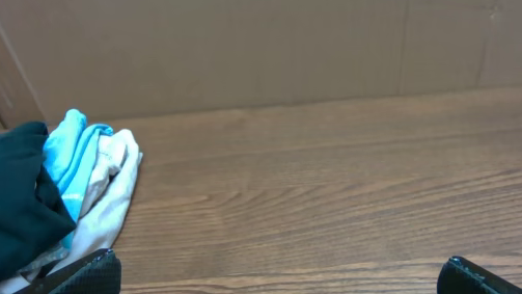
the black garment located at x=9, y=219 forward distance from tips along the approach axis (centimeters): 12
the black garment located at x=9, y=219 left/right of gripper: left
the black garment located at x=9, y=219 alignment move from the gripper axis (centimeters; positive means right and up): [-19, -8]
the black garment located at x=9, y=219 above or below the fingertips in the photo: above
